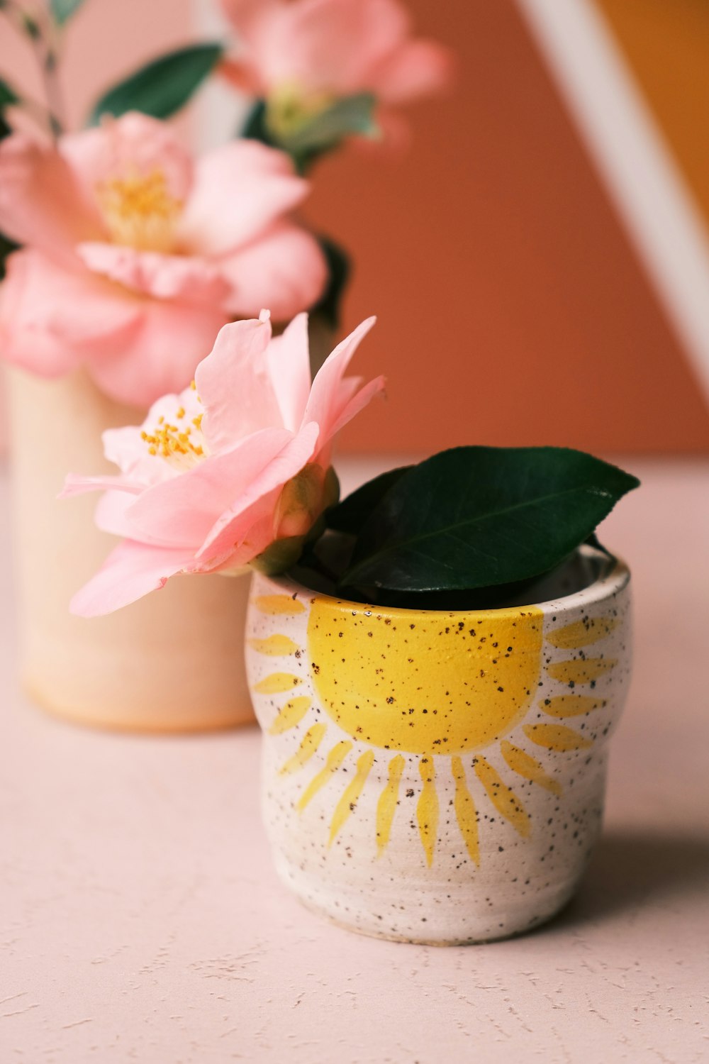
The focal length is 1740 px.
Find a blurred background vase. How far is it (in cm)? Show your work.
Location: (66, 551)
Edge pixels: (8, 376), (178, 730)
Apparent size = √((178 − 8)² + (730 − 376)²) = 393 px
Physical size ≈ 11.0 cm
Distance = focal length × physical size / apparent size = 1740 × 11.0 / 393 = 48.7 cm
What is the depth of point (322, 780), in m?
0.37
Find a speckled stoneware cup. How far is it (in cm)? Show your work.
Location: (438, 752)
Edge pixels: (266, 819), (626, 676)
Apparent size = √((626 − 266)² + (819 − 676)²) = 387 px
Physical size ≈ 8.1 cm
Distance = focal length × physical size / apparent size = 1740 × 8.1 / 387 = 36.4 cm
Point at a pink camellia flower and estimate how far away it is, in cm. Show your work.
Location: (225, 465)
Edge pixels: (76, 612), (372, 318)
Apparent size = √((372 − 76)² + (612 − 318)²) = 417 px
Physical size ≈ 8.5 cm
Distance = focal length × physical size / apparent size = 1740 × 8.5 / 417 = 35.5 cm
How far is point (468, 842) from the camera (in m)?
0.36
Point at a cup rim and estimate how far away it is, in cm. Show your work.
Location: (553, 604)
Edge pixels: (259, 576), (626, 585)
Apparent size = √((626 − 259)² + (585 − 576)²) = 367 px
Physical size ≈ 7.6 cm
Distance = focal length × physical size / apparent size = 1740 × 7.6 / 367 = 36.0 cm
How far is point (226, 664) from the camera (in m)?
0.49
